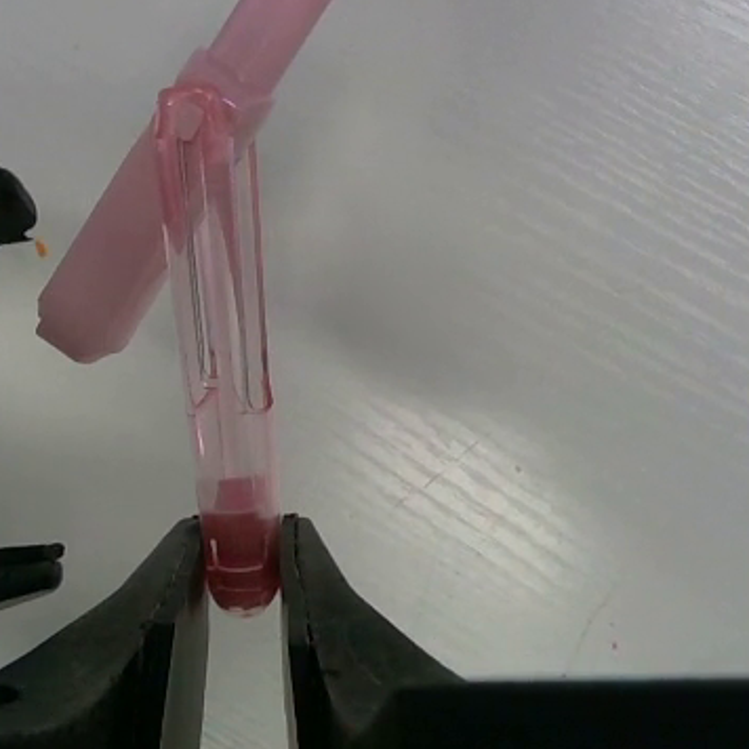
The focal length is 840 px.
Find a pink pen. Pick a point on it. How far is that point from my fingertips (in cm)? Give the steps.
Where the fingertips would meet: at (246, 534), depth ~ 14.9 cm
Pink pen: at (209, 184), depth ~ 11.7 cm
Ahead = object depth - fingertip depth = 11.7 - 14.9 = -3.2 cm
Right of the fingertips ~ -0.4 cm
Down from the fingertips ~ -5.3 cm
Total distance = sqrt(ahead**2 + right**2 + down**2) = sqrt((-3.2)**2 + (-0.4)**2 + (-5.3)**2) = 6.2 cm
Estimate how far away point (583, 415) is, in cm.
19.3
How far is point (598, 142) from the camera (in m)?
0.17
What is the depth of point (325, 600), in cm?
10.1
